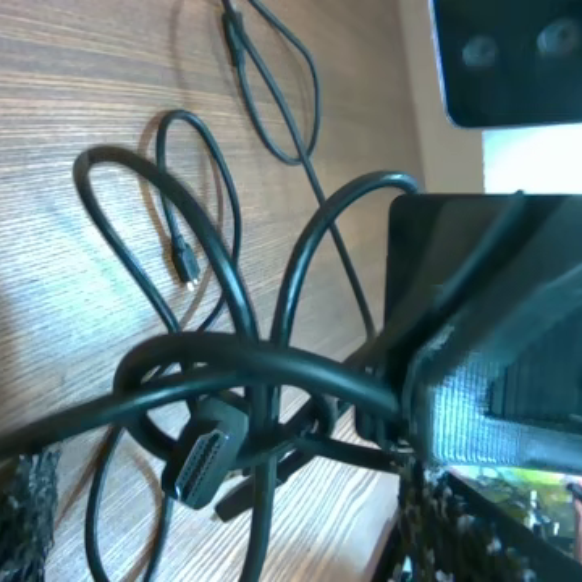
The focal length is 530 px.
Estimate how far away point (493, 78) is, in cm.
13.5
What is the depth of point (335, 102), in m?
0.58
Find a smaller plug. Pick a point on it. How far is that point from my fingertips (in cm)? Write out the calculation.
Where the fingertips would meet: pixel (231, 478), depth ≈ 9.5 cm
Smaller plug: pixel (183, 259), depth ≈ 31.9 cm
Forward = object depth − fingertip depth = 31.9 − 9.5 = 22.4 cm
Right of the fingertips ≈ -3.2 cm
Down from the fingertips ≈ -5.4 cm
Straight-line distance = √(forward² + right² + down²) = √(22.4² + (-3.2)² + (-5.4)²) = 23.3 cm
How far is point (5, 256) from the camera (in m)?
0.22
